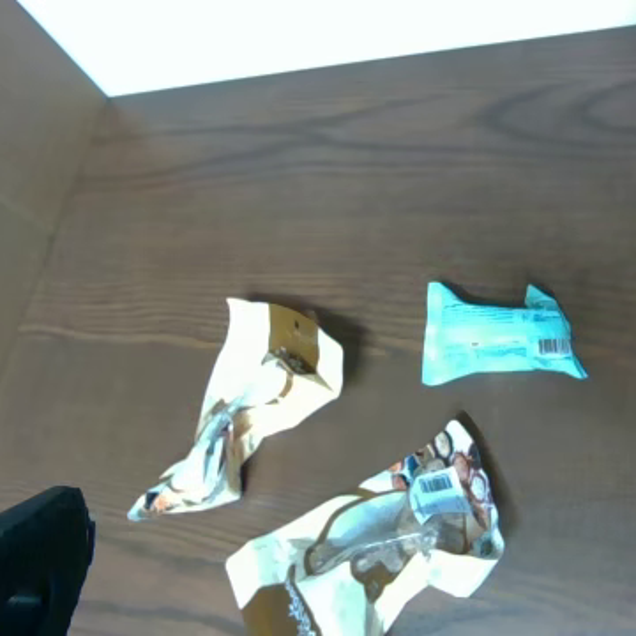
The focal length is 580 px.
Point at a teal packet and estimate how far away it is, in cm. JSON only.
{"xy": [484, 338], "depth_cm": 44.2}
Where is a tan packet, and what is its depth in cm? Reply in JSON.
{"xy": [276, 371], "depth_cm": 47.6}
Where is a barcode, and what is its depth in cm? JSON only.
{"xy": [552, 347], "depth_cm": 42.7}
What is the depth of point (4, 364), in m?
0.65
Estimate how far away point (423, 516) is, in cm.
42.3
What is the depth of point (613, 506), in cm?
40.5
